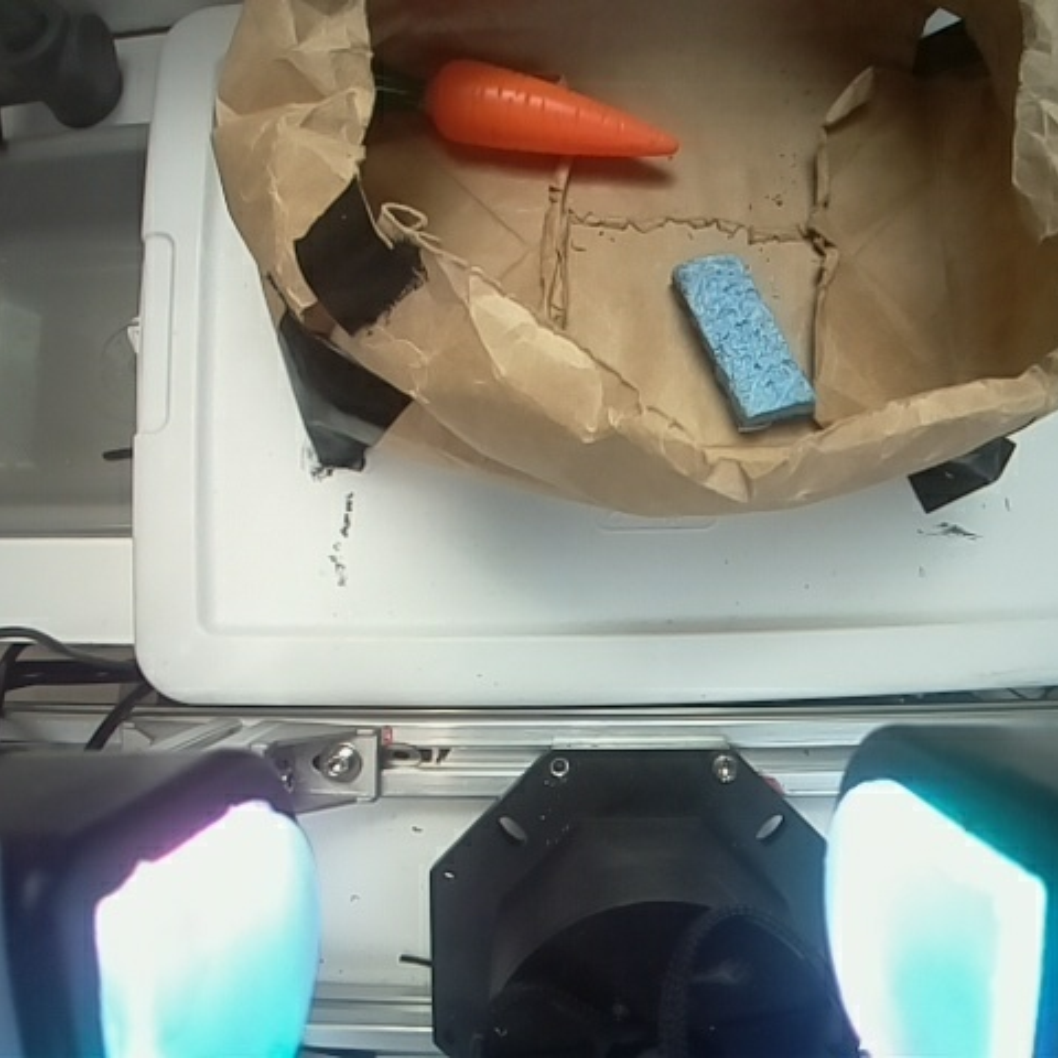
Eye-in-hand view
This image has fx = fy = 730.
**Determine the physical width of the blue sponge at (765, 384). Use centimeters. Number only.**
2.7

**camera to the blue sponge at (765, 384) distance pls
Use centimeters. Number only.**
26.8

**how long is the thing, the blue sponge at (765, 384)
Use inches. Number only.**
2.7

